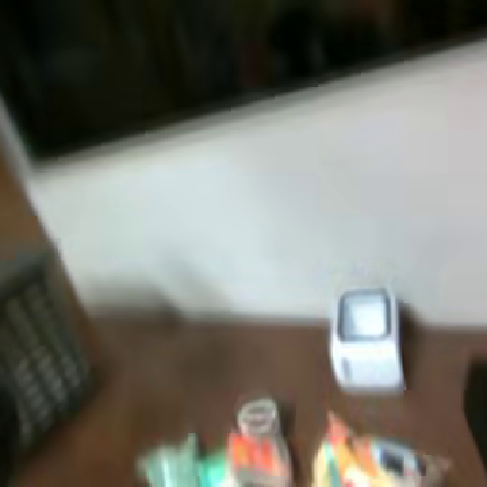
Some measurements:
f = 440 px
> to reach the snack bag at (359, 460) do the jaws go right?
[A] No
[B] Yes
B
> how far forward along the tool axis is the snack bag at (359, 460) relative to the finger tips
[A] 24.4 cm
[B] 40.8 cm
A
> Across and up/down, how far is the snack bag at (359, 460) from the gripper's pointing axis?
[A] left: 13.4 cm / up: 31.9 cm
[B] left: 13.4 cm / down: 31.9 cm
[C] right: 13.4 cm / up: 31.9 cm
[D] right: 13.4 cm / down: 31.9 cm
D
